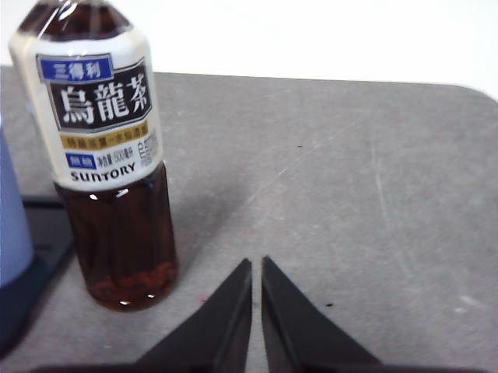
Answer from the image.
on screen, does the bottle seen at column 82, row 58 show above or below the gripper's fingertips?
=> In the image, the bottle seen at column 82, row 58 is above the gripper's fingertips.
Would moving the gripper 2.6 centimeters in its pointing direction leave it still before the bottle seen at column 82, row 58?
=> yep
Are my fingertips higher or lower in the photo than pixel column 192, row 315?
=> In the photo, the fingertips appear higher than pixel column 192, row 315.
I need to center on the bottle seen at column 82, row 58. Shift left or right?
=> The bottle seen at column 82, row 58? left.
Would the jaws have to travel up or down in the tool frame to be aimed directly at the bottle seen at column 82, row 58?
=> It's up.
